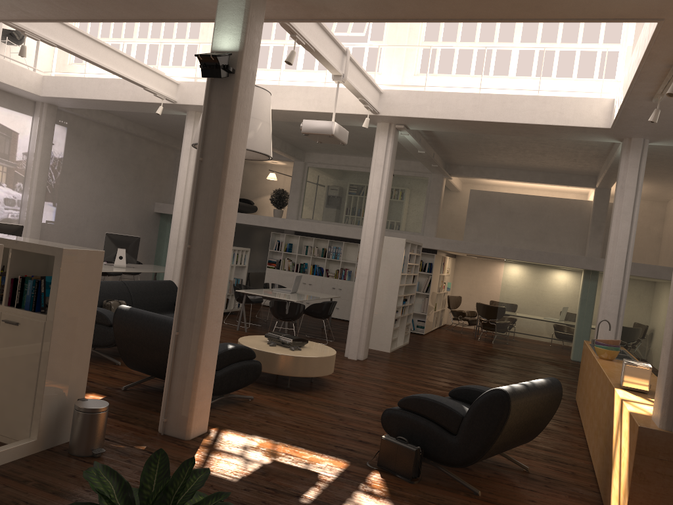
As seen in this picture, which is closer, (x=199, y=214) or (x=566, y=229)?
(x=199, y=214)

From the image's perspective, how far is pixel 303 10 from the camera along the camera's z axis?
6895 millimetres

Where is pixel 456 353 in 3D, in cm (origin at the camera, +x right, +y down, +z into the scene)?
(310, 260, 1504)

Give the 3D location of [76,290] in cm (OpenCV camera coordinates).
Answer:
(-250, 36, 560)

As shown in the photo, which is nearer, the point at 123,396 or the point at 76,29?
the point at 123,396

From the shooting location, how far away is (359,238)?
711 inches

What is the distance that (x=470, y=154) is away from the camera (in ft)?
52.6

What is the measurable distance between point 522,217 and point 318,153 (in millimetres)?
6917

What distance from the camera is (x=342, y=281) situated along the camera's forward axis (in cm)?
1865

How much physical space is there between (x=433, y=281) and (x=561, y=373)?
16.3 feet

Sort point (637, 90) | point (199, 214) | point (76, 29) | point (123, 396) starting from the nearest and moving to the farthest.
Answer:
point (199, 214) < point (123, 396) < point (637, 90) < point (76, 29)

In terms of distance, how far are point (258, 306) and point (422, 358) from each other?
23.9 ft

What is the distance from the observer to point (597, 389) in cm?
790

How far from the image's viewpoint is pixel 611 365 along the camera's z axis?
813cm

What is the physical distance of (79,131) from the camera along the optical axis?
55.8 feet

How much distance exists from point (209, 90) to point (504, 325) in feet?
42.4

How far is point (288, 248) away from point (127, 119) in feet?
21.2

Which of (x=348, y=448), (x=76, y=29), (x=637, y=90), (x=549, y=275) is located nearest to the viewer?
(x=348, y=448)

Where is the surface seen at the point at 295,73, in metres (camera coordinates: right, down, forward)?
(-0.94, -4.11, 13.37)

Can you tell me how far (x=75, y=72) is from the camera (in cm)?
1554

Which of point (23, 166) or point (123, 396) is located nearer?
point (123, 396)

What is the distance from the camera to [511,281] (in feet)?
55.4

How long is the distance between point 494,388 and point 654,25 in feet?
13.7
